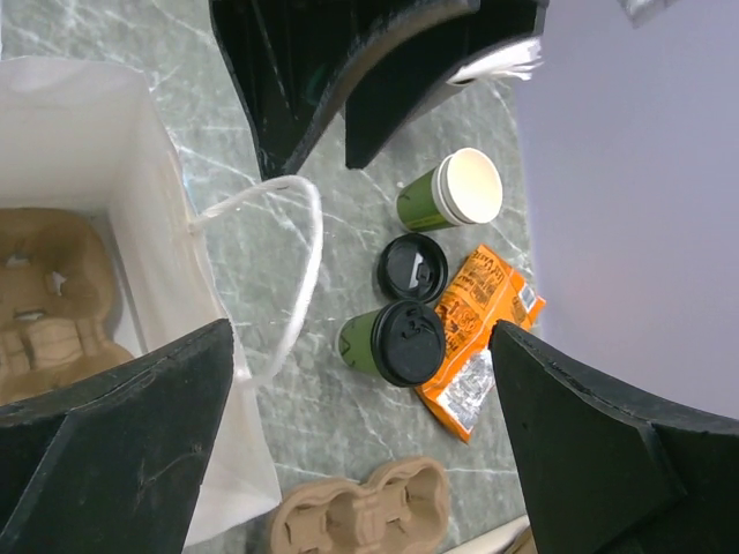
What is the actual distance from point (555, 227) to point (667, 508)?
737 mm

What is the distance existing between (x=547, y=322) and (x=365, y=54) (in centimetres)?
68.8

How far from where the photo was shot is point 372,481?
0.49 meters

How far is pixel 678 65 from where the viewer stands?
0.58m

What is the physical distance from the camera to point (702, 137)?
0.56 m

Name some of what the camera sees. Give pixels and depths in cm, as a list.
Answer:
- brown cup carrier (46, 300): 36.9 cm
- loose black lid (412, 269): 59.0 cm
- takeout coffee (398, 339): 45.2 cm
- lidless white-and-green cup (456, 191): 51.2 cm
- orange snack packet (473, 335): 60.8 cm

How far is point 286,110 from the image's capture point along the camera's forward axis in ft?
0.61

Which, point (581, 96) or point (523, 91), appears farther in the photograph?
point (523, 91)

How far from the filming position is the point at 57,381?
347 mm

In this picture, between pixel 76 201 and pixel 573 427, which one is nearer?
pixel 573 427

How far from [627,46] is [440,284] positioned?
1.423ft

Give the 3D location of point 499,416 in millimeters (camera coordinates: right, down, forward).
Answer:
(181, 212, 677)

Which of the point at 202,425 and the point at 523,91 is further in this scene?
the point at 523,91

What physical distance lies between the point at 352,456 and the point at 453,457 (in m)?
0.16

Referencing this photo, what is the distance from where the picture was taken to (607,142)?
66.6 centimetres

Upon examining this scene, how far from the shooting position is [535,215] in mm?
780

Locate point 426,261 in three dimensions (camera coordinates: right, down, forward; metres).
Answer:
(0.064, -0.017, 0.602)

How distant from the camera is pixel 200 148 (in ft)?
1.58
